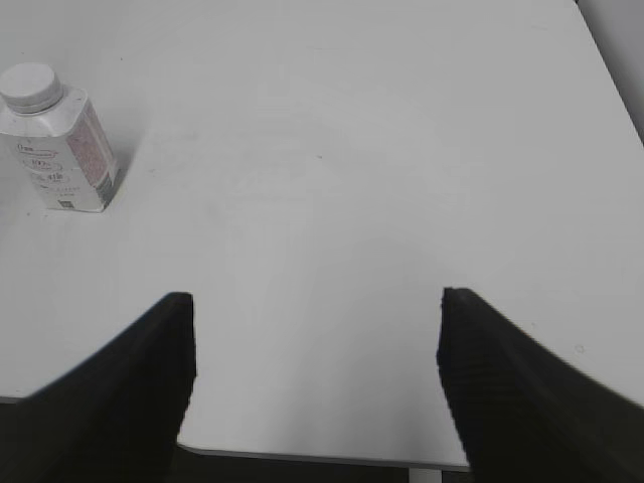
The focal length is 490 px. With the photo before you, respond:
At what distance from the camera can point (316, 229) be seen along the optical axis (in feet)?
1.411

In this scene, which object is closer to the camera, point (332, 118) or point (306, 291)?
point (306, 291)

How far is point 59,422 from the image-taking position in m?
0.069

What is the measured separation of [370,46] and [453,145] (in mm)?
181

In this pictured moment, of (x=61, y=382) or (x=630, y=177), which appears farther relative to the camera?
(x=630, y=177)

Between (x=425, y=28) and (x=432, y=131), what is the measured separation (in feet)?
0.599

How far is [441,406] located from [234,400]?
5.59 inches

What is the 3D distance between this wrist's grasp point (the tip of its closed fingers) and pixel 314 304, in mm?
268

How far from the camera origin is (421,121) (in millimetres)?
515

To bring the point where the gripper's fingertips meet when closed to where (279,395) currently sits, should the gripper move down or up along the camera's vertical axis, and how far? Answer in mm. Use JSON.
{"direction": "down", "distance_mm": 94}

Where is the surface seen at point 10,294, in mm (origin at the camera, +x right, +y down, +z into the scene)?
(-244, 55, 388)

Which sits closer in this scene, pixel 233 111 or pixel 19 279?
pixel 19 279

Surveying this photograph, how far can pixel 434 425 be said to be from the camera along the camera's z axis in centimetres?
33.4

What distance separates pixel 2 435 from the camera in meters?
0.067

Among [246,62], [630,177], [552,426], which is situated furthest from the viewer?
[246,62]

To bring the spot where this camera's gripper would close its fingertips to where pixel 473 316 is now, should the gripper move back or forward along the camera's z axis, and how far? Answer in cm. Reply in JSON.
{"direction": "back", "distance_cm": 2.0}

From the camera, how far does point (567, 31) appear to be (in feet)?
2.015

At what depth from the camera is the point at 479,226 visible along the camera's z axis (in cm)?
43.4

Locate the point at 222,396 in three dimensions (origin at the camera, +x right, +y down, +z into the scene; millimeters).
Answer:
(-70, 120, 343)

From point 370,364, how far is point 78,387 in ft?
0.980

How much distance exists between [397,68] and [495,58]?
4.61 inches

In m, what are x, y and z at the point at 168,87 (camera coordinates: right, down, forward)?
(-0.170, -0.149, 0.543)

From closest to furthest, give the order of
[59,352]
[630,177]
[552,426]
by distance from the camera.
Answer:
[552,426], [59,352], [630,177]

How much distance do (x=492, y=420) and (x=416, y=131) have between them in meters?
0.439

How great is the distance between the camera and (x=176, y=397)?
106mm

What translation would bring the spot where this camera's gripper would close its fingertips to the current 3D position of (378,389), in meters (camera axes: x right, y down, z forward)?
(0.039, 0.092, 0.226)

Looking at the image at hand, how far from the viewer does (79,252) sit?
0.413 metres
